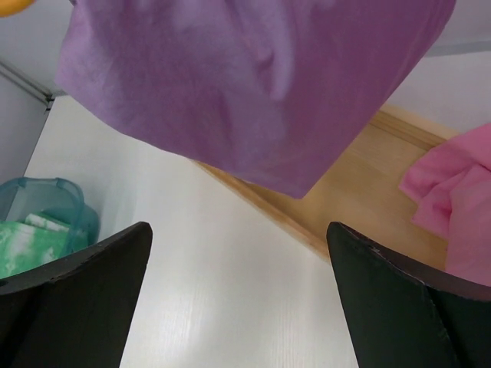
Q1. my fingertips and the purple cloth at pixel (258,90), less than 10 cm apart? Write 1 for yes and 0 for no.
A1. 1

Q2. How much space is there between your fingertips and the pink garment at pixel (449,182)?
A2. 36.4 cm

